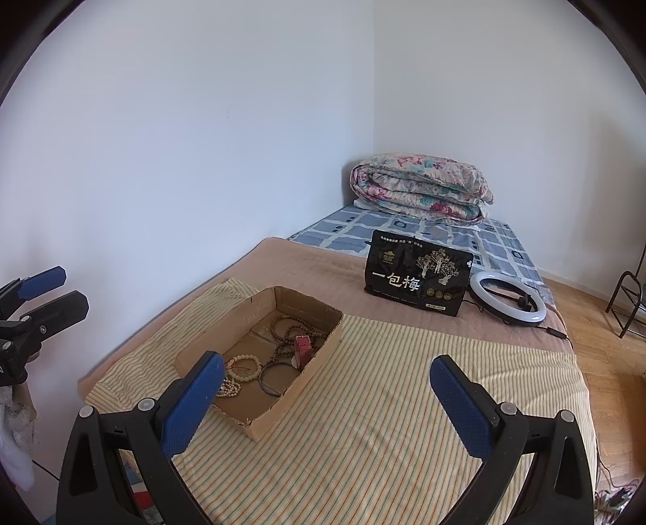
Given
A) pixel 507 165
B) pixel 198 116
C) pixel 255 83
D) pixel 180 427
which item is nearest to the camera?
pixel 180 427

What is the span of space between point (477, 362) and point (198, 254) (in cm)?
68.5

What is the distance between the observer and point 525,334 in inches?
17.18

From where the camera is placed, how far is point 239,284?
0.60m

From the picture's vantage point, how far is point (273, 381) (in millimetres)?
366

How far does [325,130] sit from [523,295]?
3.289ft

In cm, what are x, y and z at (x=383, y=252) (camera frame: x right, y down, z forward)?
(13.2, -6.3, 54.7)

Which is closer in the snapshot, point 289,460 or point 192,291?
point 289,460

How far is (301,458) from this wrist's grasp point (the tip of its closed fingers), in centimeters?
23.7

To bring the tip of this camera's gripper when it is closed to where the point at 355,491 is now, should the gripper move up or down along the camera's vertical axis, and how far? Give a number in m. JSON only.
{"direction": "down", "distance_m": 0.220}

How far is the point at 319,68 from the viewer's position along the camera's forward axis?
762 mm

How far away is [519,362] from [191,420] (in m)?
0.54

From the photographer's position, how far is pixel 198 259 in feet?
1.93

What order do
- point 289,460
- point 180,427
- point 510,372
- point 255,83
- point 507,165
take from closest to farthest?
1. point 180,427
2. point 289,460
3. point 510,372
4. point 255,83
5. point 507,165

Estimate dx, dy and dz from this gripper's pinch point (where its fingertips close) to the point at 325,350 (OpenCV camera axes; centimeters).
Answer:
(-0.1, 7.3, 25.3)

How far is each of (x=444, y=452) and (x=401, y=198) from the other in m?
1.15

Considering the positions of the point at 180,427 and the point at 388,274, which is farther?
the point at 388,274

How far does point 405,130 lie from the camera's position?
1.38m

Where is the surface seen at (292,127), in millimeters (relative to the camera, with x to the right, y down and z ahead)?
(-116, -551, 764)

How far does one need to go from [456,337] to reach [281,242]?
0.60m

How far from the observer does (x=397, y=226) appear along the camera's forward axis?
105.0 cm

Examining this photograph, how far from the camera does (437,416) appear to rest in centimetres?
30.5

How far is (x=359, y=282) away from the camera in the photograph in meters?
0.63

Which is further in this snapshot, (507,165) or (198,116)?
(507,165)

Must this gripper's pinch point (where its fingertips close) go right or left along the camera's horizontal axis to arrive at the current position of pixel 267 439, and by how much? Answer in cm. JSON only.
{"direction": "left", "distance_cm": 7.9}

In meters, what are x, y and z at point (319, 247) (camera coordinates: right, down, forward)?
(-0.019, -0.113, 0.843)

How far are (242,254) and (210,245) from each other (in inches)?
5.43
